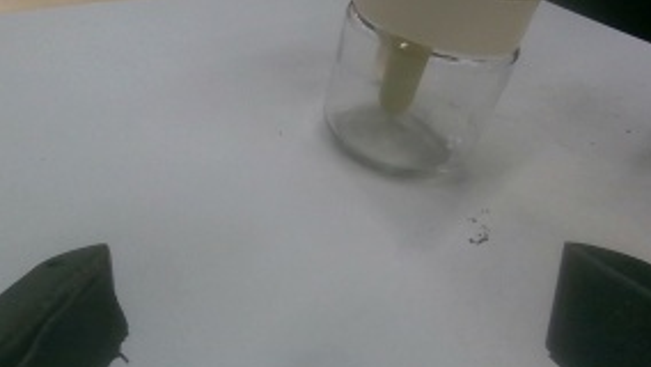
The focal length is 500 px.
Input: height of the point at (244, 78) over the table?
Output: 0.00m
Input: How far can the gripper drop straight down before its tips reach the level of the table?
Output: 0.07m
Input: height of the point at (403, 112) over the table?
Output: 0.04m
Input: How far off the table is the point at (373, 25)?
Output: 0.07m
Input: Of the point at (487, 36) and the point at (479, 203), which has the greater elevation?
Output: The point at (487, 36)
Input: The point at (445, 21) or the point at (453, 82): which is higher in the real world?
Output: The point at (445, 21)
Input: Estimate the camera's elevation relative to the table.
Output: 0.15m
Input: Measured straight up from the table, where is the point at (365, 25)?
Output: 0.07m
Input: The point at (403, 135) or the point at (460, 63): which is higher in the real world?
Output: The point at (460, 63)
